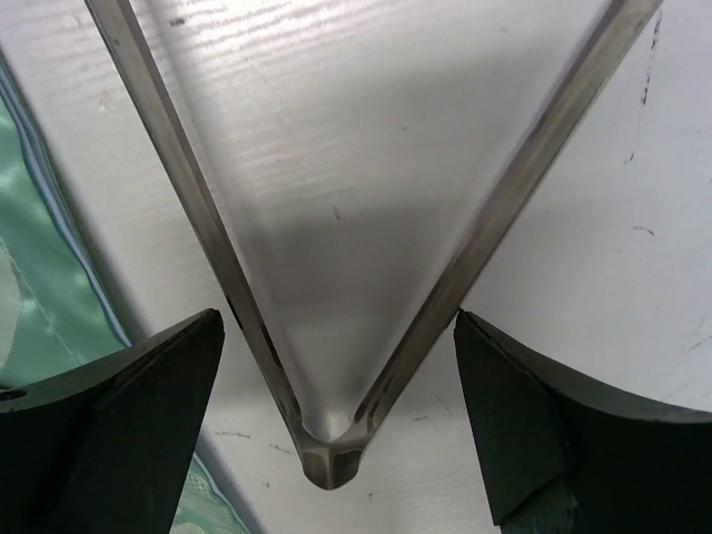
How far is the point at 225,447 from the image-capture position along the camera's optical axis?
0.646 feet

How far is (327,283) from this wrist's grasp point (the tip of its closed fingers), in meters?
0.019

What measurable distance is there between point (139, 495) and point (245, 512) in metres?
0.140

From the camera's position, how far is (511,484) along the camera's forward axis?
0.098 metres

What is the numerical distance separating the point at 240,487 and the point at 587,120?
21.2 cm

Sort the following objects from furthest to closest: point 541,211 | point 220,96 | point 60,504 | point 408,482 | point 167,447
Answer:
point 408,482
point 541,211
point 220,96
point 167,447
point 60,504

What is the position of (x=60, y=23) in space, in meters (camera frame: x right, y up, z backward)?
(-0.084, 0.071, -0.122)

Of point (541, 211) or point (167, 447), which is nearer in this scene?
point (167, 447)

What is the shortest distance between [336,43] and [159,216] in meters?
0.081

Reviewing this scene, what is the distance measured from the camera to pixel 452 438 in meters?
0.201

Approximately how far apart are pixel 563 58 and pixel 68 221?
0.166 meters

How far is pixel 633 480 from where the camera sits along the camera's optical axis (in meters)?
0.057

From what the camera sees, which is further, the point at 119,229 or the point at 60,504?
the point at 119,229

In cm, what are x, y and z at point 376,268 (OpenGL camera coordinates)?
(0.7, 0.2, -16.1)

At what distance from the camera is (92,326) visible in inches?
6.29

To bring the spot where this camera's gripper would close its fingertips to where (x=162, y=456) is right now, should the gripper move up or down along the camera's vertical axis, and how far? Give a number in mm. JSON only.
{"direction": "down", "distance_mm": 28}

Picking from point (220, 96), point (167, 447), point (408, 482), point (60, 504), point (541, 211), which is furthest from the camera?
point (408, 482)

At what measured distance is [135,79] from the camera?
0.424ft

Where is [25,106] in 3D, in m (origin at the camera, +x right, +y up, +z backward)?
(-0.100, 0.050, -0.129)

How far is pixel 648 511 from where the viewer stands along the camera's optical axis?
0.189 ft

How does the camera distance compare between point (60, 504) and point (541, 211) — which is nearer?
point (60, 504)

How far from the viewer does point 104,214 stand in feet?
0.478

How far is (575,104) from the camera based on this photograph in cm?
13.8

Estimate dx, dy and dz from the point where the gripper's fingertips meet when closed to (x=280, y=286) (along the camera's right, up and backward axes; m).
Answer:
(-0.022, 0.012, -0.013)

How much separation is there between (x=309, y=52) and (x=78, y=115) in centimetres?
7.3

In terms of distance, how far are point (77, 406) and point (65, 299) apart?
100 millimetres

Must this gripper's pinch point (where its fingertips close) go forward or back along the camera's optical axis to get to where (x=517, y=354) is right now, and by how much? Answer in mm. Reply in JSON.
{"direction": "back", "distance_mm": 45}
